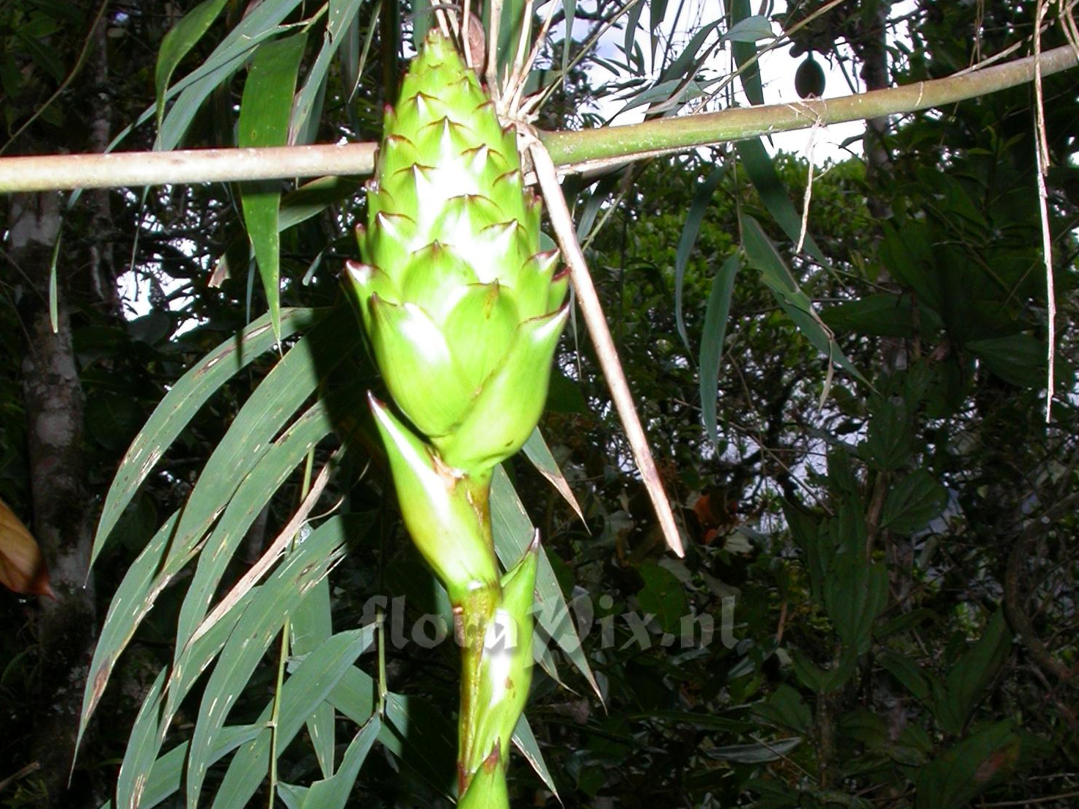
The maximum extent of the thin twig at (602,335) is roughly 0.11 m.
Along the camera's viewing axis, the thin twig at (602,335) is 0.42 m out.
